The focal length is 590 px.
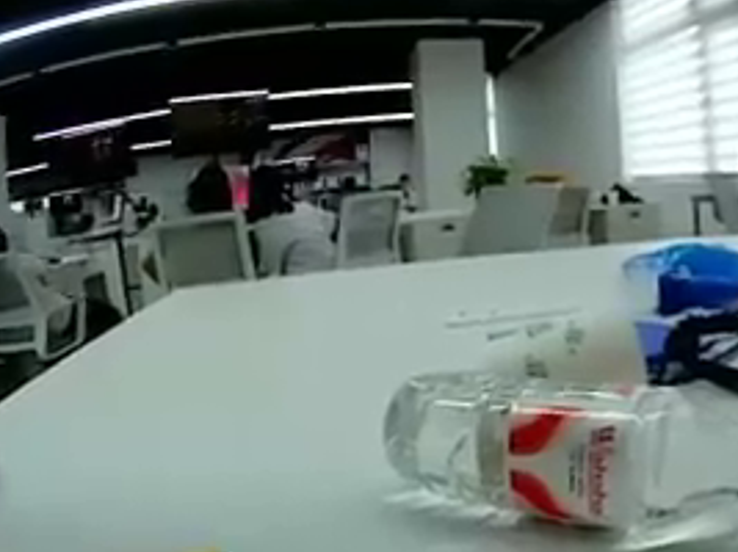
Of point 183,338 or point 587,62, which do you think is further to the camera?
point 587,62

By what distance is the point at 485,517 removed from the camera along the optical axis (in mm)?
243

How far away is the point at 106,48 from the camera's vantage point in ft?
16.227

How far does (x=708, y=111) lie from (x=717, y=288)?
3.782 metres

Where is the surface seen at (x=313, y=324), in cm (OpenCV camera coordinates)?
(-7.1, 6.0, 73.5)

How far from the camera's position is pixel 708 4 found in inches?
130.16

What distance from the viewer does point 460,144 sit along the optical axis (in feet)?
19.229

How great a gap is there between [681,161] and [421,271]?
11.893ft

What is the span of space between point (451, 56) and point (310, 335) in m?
5.767

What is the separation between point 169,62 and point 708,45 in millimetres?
4937

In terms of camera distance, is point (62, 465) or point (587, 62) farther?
point (587, 62)

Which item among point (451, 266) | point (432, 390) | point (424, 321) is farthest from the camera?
point (451, 266)

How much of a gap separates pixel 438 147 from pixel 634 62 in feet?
7.058

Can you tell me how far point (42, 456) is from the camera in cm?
35.5

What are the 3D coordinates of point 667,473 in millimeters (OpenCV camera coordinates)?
(111, 77, 192)

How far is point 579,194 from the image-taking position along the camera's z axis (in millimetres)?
3229

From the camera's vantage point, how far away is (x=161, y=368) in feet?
1.890

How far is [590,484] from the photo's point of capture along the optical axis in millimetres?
197

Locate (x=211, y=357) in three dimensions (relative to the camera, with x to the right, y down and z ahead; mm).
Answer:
(-172, 85, 609)

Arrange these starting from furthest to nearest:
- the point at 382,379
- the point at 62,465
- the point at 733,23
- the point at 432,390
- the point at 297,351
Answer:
the point at 733,23
the point at 297,351
the point at 382,379
the point at 62,465
the point at 432,390

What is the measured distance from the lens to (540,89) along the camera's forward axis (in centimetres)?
598.8

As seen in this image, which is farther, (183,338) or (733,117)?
(733,117)

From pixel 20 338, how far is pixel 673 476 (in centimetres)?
324.7
